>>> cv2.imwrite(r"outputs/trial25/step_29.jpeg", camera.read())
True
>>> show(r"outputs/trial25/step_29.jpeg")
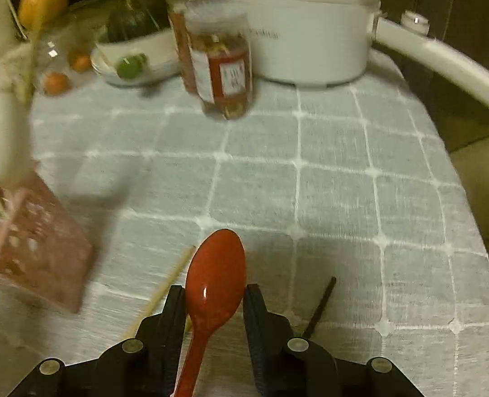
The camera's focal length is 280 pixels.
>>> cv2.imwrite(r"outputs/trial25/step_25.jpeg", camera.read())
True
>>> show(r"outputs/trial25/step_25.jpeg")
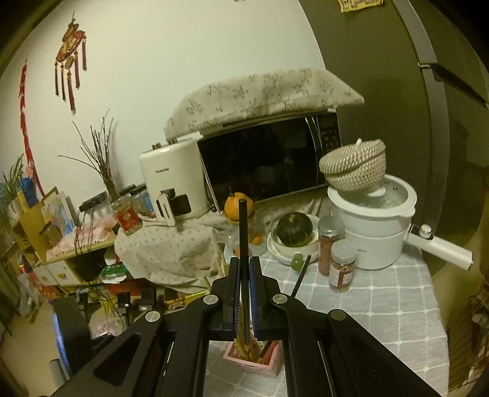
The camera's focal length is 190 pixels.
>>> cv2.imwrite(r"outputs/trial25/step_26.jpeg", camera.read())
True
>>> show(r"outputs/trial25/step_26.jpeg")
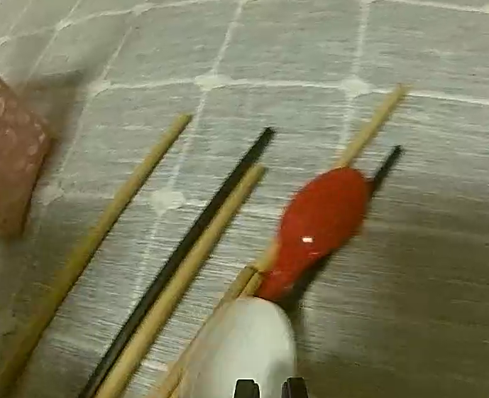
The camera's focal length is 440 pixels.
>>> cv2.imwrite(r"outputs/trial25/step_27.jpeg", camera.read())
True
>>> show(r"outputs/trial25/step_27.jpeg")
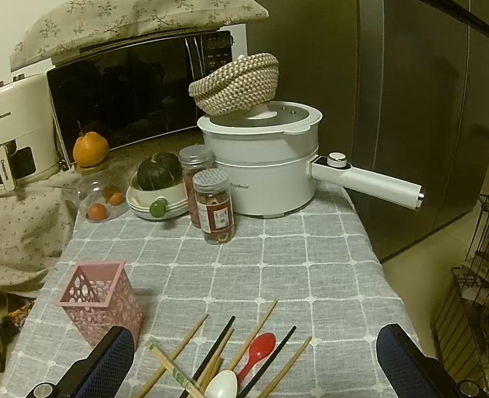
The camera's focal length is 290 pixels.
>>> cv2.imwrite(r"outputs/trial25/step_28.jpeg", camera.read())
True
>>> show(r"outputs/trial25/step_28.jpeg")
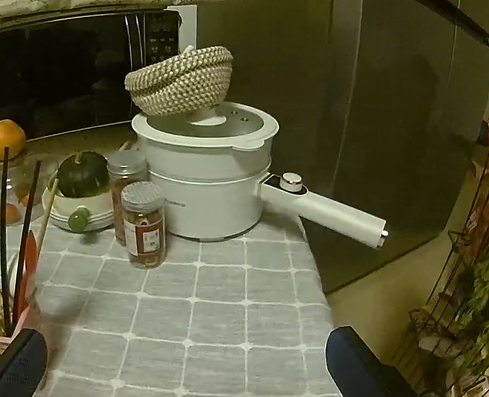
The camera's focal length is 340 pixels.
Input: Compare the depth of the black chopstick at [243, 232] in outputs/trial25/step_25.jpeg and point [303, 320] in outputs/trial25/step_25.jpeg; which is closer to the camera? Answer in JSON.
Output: {"value": "point [303, 320] in outputs/trial25/step_25.jpeg"}
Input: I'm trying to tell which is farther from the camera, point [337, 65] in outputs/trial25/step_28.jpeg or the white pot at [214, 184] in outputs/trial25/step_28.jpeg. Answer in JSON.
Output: {"value": "point [337, 65] in outputs/trial25/step_28.jpeg"}
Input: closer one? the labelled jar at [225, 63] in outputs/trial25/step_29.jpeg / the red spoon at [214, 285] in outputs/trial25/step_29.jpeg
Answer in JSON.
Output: {"value": "red spoon"}
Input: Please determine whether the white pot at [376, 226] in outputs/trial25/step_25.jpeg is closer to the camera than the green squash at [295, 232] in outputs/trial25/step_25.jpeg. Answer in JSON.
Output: {"value": true}
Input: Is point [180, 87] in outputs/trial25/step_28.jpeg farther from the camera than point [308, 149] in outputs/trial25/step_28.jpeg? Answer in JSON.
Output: {"value": false}
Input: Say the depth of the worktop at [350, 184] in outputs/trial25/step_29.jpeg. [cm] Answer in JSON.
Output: {"value_cm": 23.6}
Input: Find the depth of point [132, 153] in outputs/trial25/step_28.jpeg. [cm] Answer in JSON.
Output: {"value_cm": 47.3}
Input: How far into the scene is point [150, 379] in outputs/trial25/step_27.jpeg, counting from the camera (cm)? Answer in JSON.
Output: {"value_cm": 28.2}
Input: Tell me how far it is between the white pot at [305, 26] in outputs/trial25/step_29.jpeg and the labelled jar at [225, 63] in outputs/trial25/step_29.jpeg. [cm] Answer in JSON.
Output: {"value_cm": 9.8}
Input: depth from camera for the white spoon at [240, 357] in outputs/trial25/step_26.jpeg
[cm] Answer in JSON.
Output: {"value_cm": 13.7}
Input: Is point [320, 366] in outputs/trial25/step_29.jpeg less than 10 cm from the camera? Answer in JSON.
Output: {"value": true}
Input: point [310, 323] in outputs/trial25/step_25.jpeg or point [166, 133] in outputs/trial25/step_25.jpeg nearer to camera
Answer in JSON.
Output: {"value": "point [310, 323] in outputs/trial25/step_25.jpeg"}
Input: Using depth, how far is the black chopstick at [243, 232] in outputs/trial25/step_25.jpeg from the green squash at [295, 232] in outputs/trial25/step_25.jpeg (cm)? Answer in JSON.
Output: {"value_cm": 37.3}
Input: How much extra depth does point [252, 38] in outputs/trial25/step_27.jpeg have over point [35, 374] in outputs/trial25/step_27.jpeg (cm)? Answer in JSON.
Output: {"value_cm": 63.5}
